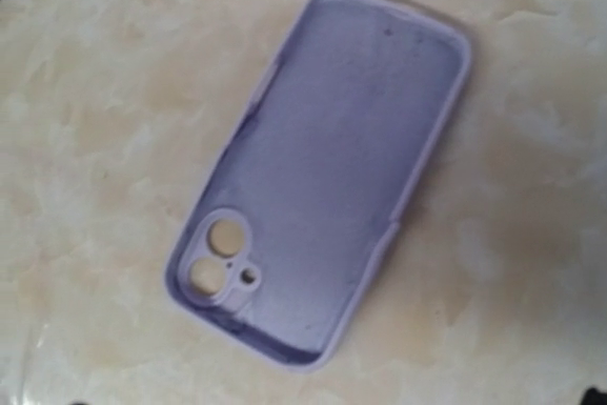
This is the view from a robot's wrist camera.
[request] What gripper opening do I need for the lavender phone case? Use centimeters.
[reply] About 7.8 centimetres, judging by the image.
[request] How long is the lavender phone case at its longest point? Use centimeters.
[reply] I'd say 15.8 centimetres.
